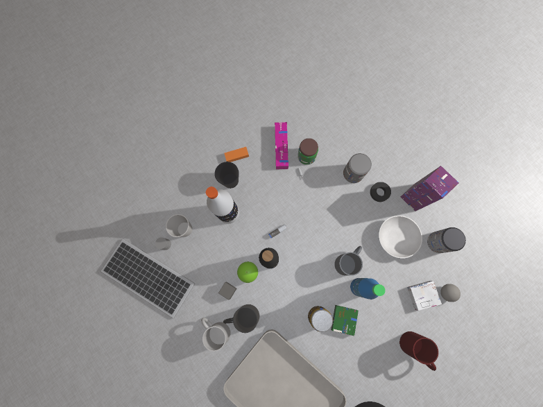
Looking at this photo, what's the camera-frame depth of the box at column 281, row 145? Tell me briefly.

Estimated at 1176 mm.

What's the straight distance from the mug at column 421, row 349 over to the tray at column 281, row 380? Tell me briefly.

Estimated: 456 mm.

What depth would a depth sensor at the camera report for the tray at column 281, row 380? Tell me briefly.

1043 mm, roughly.

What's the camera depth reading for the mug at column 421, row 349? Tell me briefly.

1049 mm, roughly.

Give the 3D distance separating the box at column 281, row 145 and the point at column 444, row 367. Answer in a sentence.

That's roughly 893 mm.

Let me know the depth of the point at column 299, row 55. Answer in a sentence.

It's 1293 mm away.

